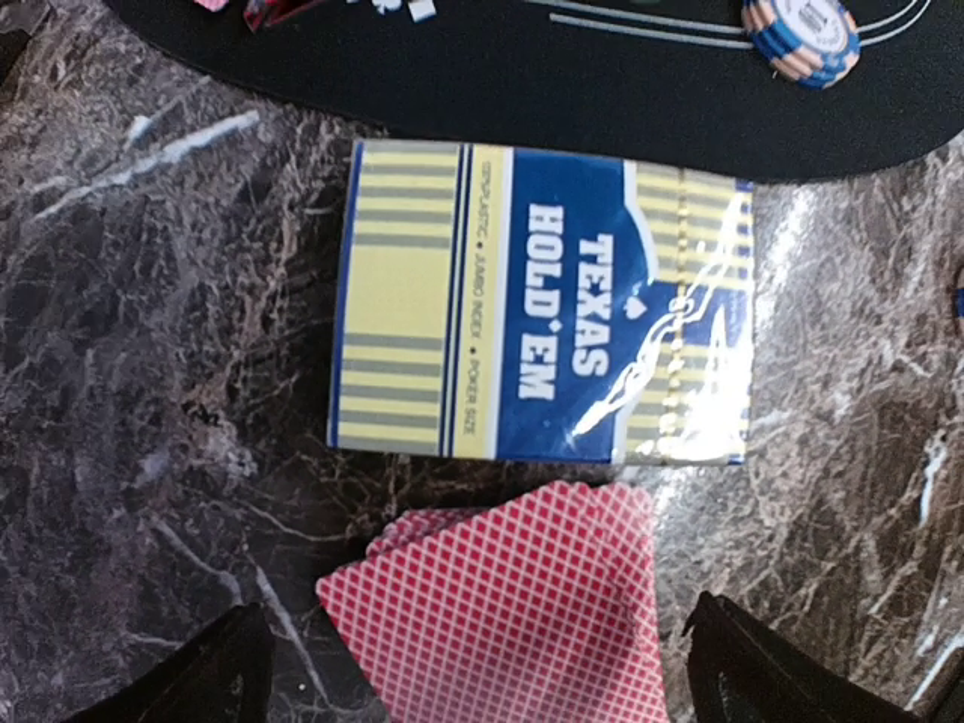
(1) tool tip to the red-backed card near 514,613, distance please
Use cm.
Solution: 1.8 centimetres
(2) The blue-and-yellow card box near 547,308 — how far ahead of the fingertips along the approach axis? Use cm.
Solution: 3.5 centimetres
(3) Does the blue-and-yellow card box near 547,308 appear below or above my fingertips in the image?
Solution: Above
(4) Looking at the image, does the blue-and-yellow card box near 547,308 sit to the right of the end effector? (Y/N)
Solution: Y
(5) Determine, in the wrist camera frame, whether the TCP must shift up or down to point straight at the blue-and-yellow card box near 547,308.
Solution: Up
